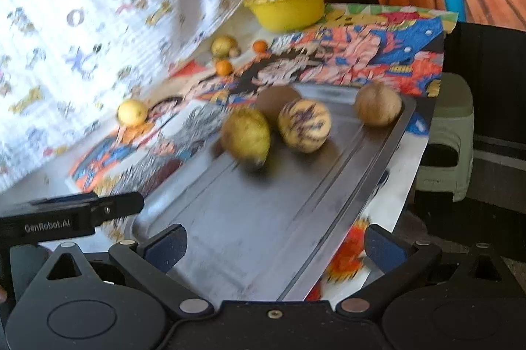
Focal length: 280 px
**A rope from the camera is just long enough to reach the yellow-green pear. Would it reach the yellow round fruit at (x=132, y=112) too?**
No

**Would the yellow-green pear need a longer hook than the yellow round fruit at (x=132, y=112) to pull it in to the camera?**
No

